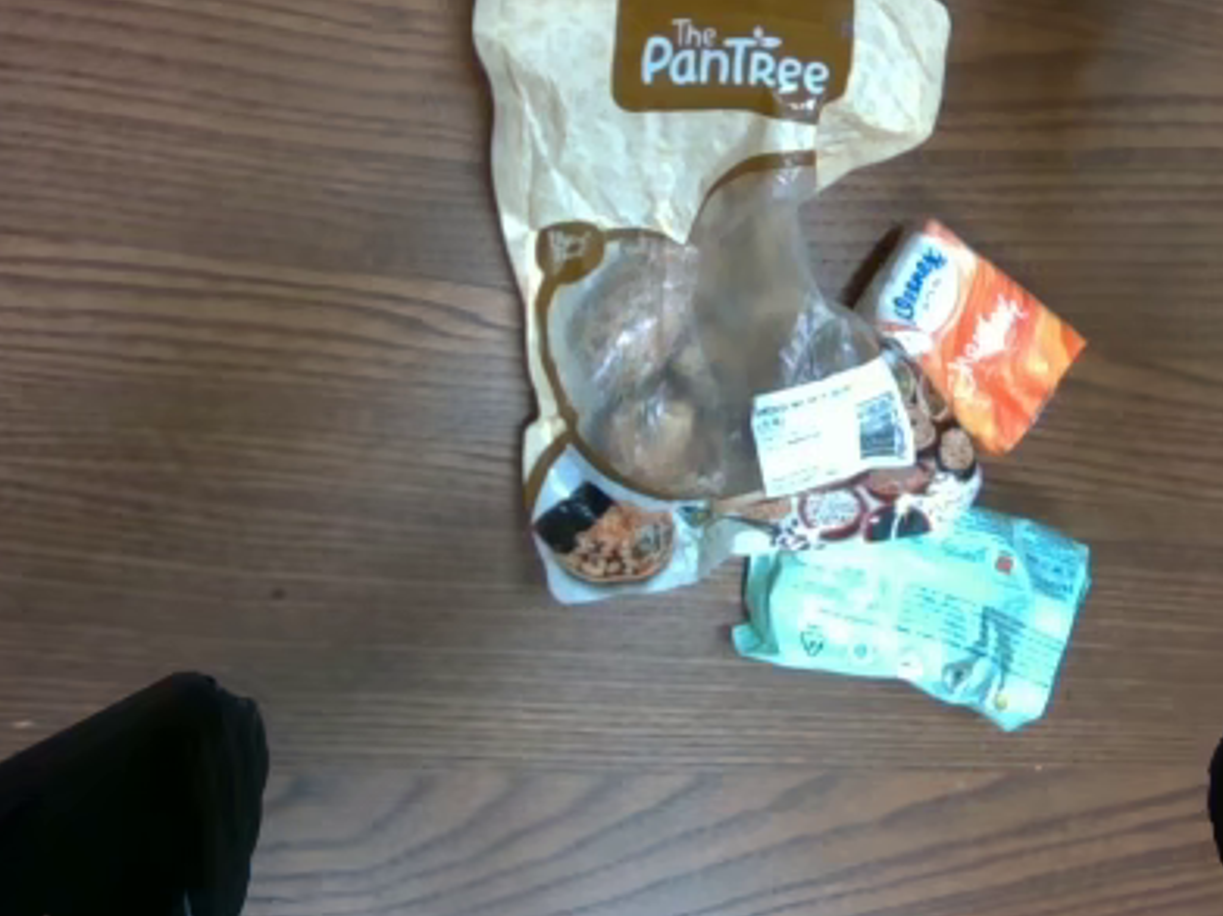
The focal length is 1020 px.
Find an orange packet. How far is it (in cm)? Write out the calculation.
Position in the image: (989, 345)
Edges: (882, 270), (1045, 402)
Apparent span = √((1045 − 882)² + (402 − 270)²) = 210 px
Real span ≈ 7.6 cm
Distance = focal length × real span / apparent span = 1020 × 7.6 / 210 = 36.9 cm
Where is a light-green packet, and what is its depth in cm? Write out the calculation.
Position in the image: (943, 611)
Edges: (767, 553), (1068, 640)
Apparent span = √((1068 − 767)² + (640 − 553)²) = 313 px
Real span ≈ 10.7 cm
Distance = focal length × real span / apparent span = 1020 × 10.7 / 313 = 34.9 cm
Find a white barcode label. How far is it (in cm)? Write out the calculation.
Position in the image: (830, 426)
Edges: (757, 446), (902, 409)
Apparent span = √((902 − 757)² + (446 − 409)²) = 150 px
Real span ≈ 4.6 cm
Distance = focal length × real span / apparent span = 1020 × 4.6 / 150 = 31.3 cm
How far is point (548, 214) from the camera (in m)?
0.32
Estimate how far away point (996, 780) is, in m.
0.38
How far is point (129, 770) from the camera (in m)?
0.08
